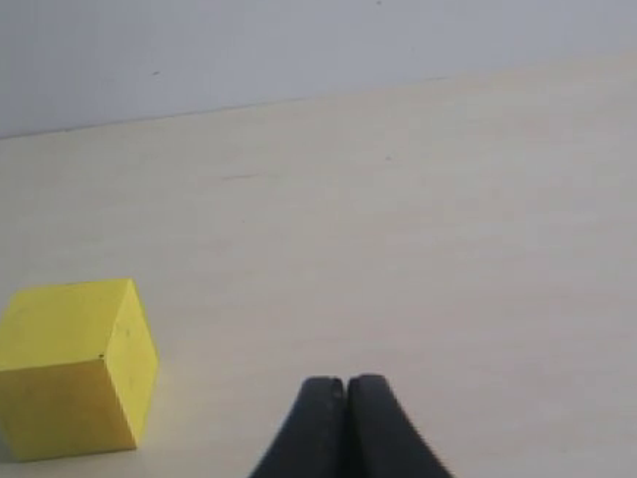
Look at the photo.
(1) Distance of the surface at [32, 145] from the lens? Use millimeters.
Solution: Looks like 645 mm.
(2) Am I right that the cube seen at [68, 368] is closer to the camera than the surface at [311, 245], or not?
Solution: Yes.
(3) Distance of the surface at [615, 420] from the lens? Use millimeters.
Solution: Roughly 315 mm.
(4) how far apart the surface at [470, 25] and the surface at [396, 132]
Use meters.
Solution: Estimated: 0.139 m.
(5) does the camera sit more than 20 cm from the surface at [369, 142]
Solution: Yes.
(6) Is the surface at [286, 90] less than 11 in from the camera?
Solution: No.
